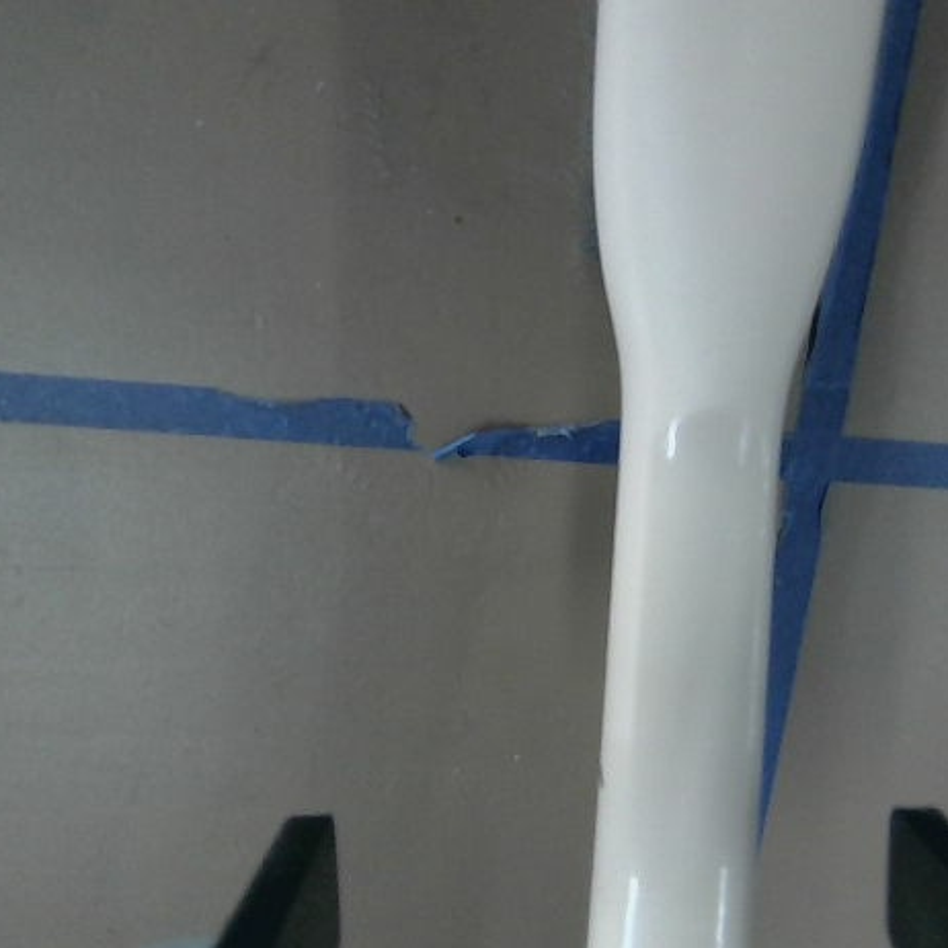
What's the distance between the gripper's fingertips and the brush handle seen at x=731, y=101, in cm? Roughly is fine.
12 centimetres
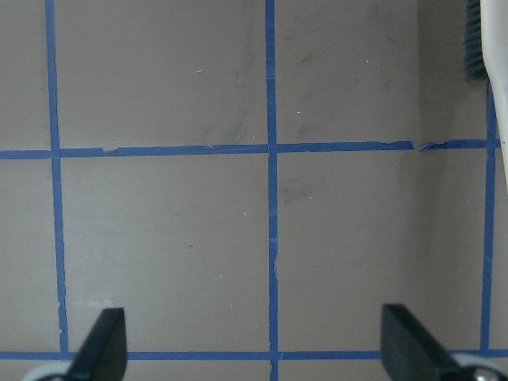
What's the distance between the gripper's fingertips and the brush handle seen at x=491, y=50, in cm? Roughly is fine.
38 centimetres
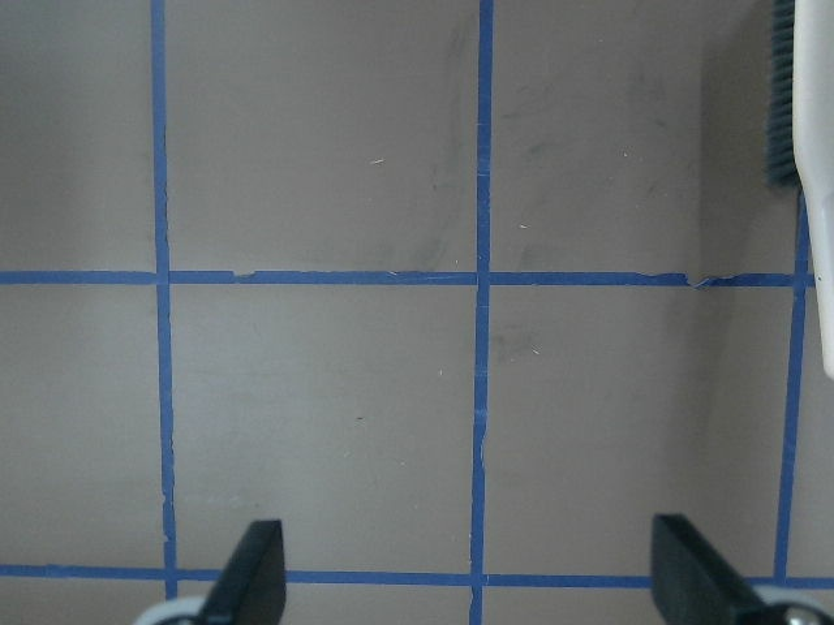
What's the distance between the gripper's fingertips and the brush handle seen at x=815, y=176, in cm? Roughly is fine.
37 centimetres
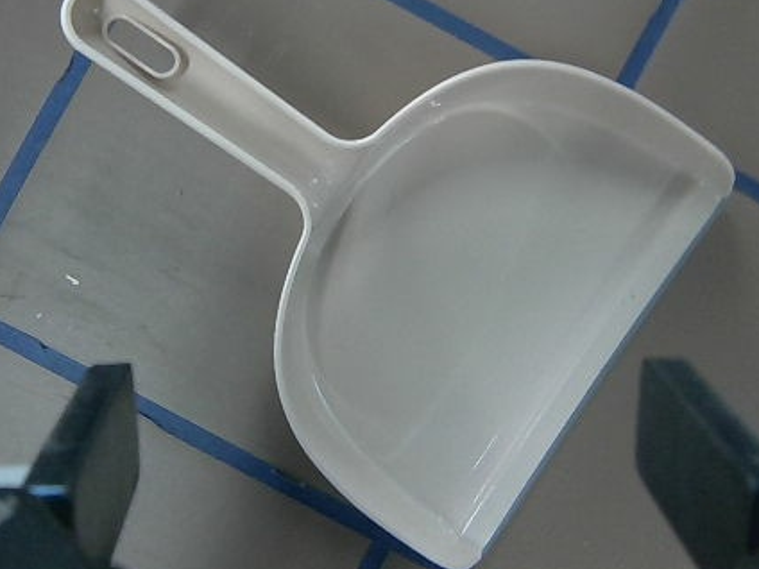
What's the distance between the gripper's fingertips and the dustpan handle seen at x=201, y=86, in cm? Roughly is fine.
21 centimetres
